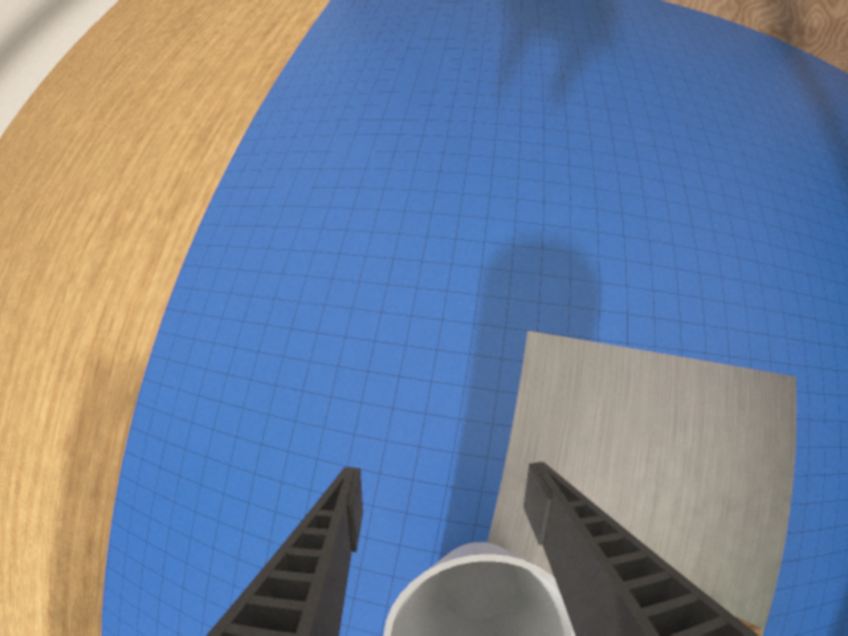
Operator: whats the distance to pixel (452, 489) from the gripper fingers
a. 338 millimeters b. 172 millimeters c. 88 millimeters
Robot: b
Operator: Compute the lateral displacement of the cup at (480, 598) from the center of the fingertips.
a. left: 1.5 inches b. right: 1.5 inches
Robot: b
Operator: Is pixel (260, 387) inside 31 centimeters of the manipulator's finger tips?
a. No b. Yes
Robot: b
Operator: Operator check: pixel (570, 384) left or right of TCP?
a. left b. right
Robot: b
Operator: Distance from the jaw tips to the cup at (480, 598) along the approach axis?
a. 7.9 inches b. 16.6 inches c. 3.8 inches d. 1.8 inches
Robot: c
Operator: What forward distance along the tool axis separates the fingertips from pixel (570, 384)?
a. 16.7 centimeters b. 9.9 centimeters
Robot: a
